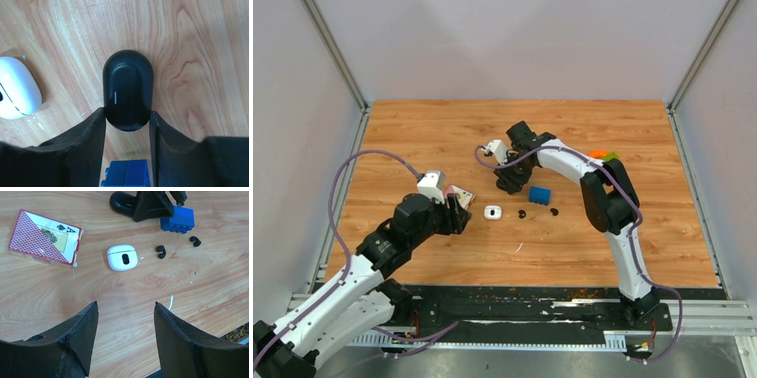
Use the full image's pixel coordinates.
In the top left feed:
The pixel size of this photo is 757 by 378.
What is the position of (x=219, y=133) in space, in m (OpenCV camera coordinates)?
(0.089, 0.037, 0.149)

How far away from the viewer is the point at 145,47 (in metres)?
0.133

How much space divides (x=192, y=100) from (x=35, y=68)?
0.467 ft

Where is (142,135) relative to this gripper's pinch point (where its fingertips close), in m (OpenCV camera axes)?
(0.014, 0.024, 0.013)

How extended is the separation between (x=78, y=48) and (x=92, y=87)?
3.5cm

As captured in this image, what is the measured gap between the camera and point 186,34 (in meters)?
0.124

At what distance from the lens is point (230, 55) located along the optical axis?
12.4 centimetres

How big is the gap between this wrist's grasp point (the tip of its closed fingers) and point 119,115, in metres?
0.017

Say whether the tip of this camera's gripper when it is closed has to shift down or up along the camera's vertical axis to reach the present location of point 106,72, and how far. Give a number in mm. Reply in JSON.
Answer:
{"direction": "up", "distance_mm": 33}

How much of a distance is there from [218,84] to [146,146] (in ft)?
0.292

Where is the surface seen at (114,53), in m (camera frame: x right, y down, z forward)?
(-0.008, -0.030, 0.127)

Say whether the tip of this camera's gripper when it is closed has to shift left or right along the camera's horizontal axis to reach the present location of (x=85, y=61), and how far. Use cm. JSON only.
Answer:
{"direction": "left", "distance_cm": 3.7}

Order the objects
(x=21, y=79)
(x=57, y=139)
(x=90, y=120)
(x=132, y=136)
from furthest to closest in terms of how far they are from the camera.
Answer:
1. (x=132, y=136)
2. (x=21, y=79)
3. (x=90, y=120)
4. (x=57, y=139)

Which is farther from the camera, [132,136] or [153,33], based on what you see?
[132,136]

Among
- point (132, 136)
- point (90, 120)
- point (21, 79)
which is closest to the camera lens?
point (90, 120)

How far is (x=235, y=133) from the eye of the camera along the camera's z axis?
0.482 feet

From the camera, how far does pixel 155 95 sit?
0.146 m

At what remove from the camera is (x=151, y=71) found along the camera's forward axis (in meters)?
0.125

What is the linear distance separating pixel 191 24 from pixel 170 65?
3.5cm

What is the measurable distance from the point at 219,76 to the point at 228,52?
1.9cm

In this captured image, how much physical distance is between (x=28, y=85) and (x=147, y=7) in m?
0.115

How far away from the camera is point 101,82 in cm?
14.9

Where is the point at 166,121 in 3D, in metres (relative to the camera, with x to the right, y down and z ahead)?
(0.039, 0.026, 0.153)

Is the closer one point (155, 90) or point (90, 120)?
point (90, 120)

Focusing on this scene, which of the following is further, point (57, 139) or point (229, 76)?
point (229, 76)

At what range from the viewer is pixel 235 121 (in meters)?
0.142

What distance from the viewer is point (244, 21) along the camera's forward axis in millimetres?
115
